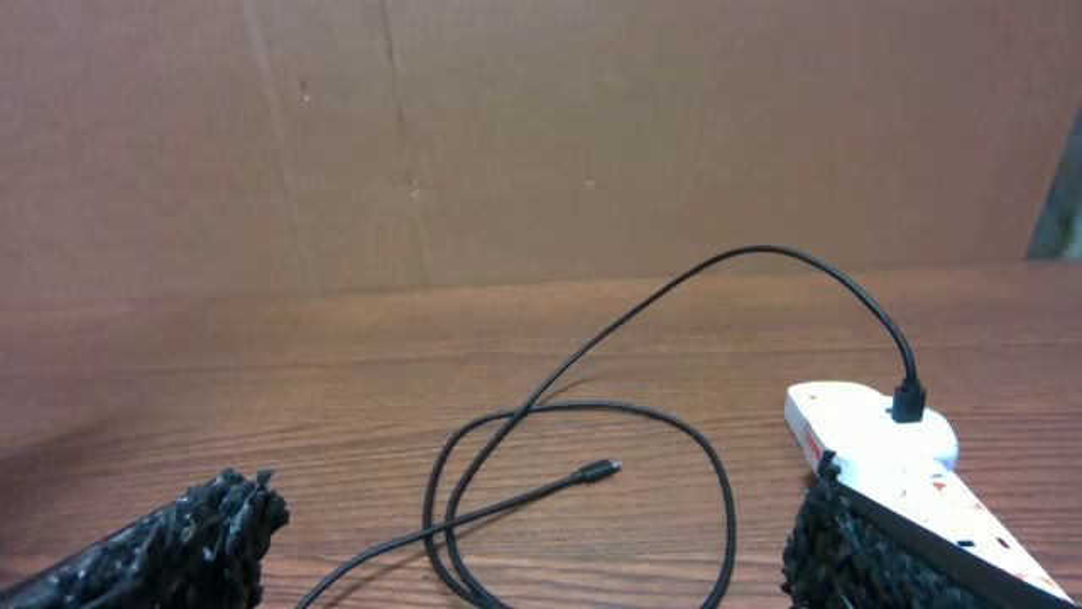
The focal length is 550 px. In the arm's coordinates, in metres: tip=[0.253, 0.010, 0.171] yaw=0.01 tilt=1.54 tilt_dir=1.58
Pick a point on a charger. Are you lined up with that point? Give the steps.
Charger: pixel (595, 471)
Spot straight below the gripper: below the picture
Gap right in the picture ≈ 0.024 m
Gap up in the picture ≈ 0.197 m
Picture right, in the arm's axes = (cos(yaw), sin(yaw)) = (cos(0.01), sin(0.01)) = (1.000, 0.010)
Picture up, in the arm's axes = (-sin(yaw), cos(yaw)) = (-0.010, 1.000)
Move = gap right × picture right + gap up × picture up = 0.024 × (1.000, 0.010) + 0.197 × (-0.010, 1.000) = (0.022, 0.197) m
New position = tip + move = (0.253, 0.010) + (0.022, 0.197) = (0.275, 0.207) m
Distance to move = √(0.022² + 0.197²) = 0.198 m
Lined up (within 0.02 m)? 0.198 ≥ 0.02, so no
